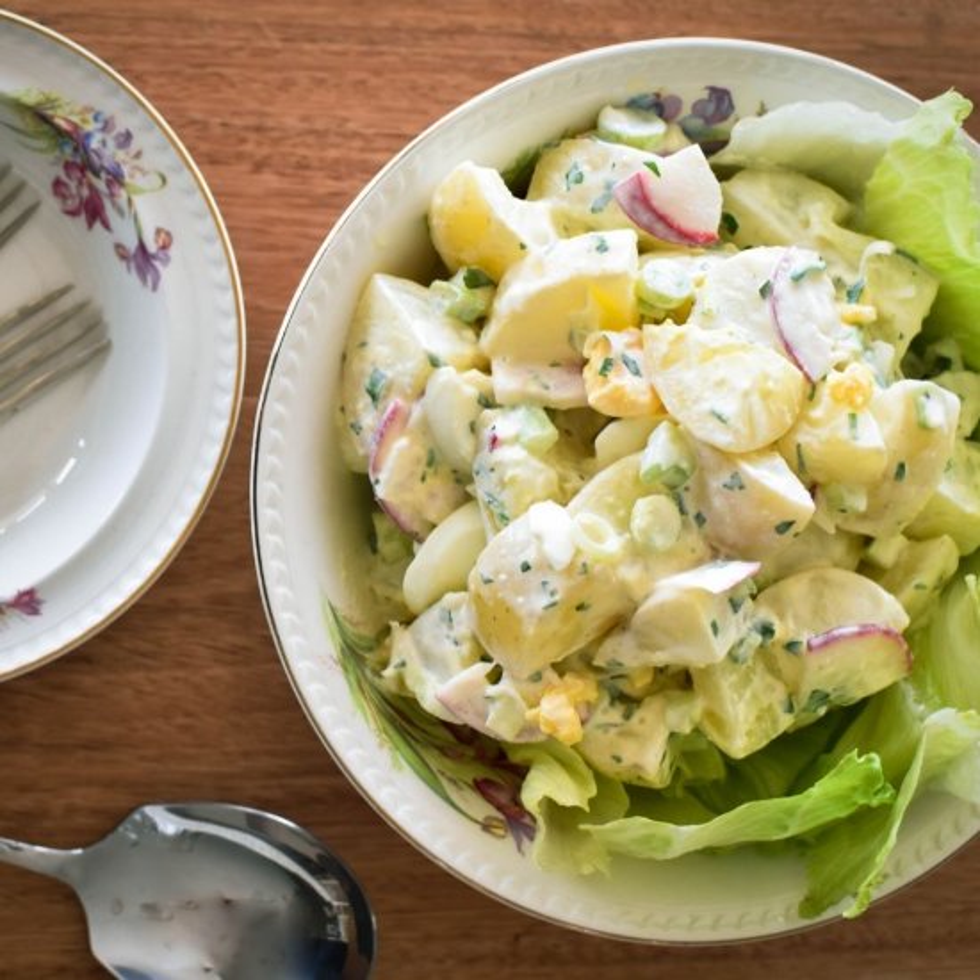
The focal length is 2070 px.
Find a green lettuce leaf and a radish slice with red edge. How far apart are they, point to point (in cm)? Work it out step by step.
Green lettuce leaf: at (752, 816), depth ≈ 47.3 cm
Radish slice with red edge: at (380, 460), depth ≈ 48.4 cm
Gap across the image ≈ 11.9 cm
Depth gap = 48.4 - 47.3 = 1.1 cm
Distance = √(gap across the image² + depth gap²) = √(11.9² + 1.1²) = 12.0 cm
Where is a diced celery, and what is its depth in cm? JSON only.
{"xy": [631, 127], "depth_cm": 50.1}
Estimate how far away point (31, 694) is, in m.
0.537
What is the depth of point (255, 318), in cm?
53.7
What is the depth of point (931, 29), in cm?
55.9
